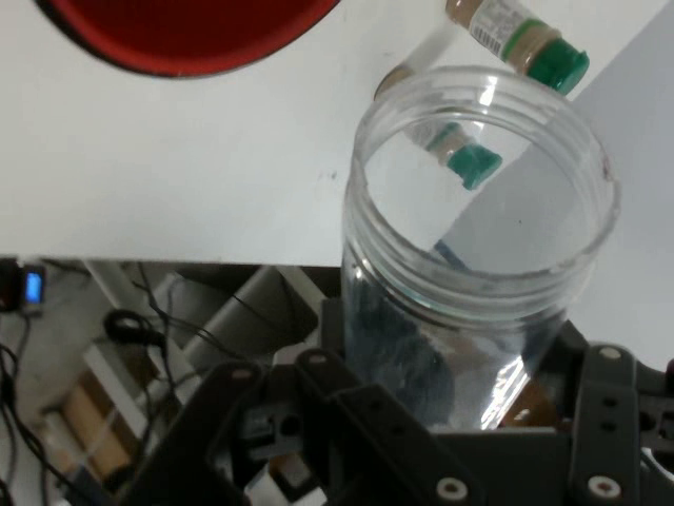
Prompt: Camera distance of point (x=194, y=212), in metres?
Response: roughly 0.43 m

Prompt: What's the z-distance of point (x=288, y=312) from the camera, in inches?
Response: roughly 59 in

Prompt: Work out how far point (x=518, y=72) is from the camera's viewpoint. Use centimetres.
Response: roughly 43 cm

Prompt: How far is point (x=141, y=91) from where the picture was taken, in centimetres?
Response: roughly 32 cm

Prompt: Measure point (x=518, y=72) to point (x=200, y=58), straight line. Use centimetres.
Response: roughly 26 cm

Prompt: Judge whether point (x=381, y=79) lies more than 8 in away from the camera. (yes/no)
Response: yes

